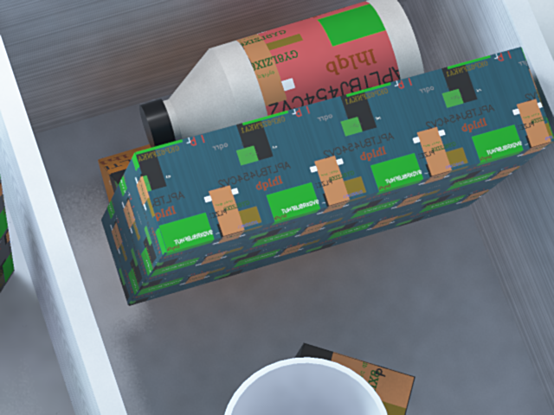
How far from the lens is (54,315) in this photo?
3.652ft

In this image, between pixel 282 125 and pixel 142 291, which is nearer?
pixel 282 125

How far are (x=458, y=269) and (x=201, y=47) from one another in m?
0.221

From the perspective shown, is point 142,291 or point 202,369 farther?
point 202,369

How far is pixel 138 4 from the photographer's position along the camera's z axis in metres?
1.135

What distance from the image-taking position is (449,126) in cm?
103.4

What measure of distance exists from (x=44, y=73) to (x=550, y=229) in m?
0.321

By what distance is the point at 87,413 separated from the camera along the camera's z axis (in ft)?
3.578

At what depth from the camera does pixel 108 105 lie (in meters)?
1.267

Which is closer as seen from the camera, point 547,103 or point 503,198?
point 547,103

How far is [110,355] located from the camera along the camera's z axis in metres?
1.223

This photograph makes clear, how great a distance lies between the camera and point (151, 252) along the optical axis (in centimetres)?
102.3

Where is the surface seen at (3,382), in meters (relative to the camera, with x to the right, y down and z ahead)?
(-0.172, 0.110, 1.215)

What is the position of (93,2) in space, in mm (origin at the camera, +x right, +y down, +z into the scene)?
(-106, -118, 1110)

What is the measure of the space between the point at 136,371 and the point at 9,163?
0.184 meters

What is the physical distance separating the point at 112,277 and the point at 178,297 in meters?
0.044

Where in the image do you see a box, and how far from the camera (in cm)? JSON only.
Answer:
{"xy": [321, 175], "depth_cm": 101.4}

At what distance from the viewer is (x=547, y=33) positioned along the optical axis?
132.7 cm
